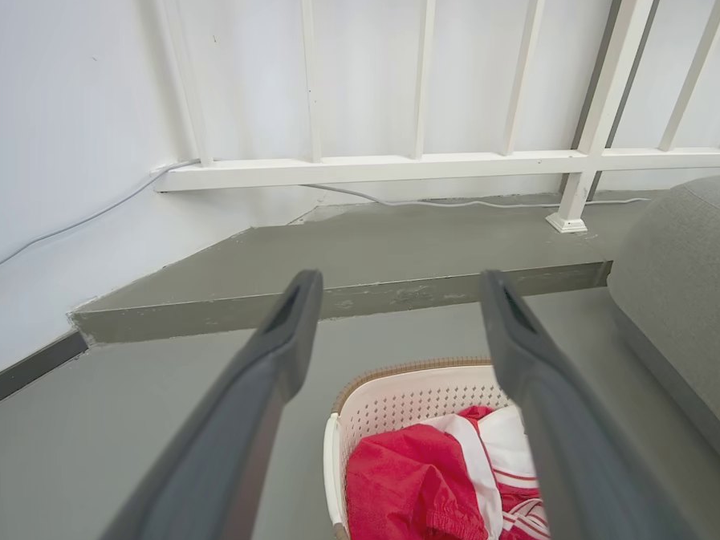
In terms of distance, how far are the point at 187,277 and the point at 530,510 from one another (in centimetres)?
67.4

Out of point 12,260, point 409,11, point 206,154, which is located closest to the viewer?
point 12,260

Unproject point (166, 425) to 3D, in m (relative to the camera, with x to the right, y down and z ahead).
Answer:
(-0.286, 0.231, 0.600)

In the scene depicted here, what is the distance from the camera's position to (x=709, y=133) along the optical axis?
90.5 centimetres

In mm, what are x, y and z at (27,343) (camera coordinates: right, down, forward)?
(-529, 118, 644)

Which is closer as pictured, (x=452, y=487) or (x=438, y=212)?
(x=452, y=487)

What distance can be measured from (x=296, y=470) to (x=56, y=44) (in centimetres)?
65.4

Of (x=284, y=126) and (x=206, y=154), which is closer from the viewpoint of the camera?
(x=206, y=154)

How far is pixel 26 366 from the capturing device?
65.2 cm

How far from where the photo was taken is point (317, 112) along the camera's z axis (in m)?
0.690

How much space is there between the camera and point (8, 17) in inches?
18.56

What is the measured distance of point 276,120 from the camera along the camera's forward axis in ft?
2.812

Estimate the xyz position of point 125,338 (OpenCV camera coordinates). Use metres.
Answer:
(-0.420, 0.122, 0.728)

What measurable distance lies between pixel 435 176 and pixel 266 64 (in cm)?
40.4

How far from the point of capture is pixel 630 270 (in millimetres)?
608

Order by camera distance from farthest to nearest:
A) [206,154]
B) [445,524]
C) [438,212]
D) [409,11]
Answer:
[438,212]
[409,11]
[206,154]
[445,524]

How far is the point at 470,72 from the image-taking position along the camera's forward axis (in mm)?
918

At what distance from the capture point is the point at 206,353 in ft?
2.340

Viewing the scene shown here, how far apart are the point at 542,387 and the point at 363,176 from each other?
71.3 cm

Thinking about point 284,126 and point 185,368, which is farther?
point 284,126

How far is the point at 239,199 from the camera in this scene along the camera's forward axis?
2.834ft

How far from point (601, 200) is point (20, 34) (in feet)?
4.030

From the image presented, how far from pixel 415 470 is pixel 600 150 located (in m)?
0.756
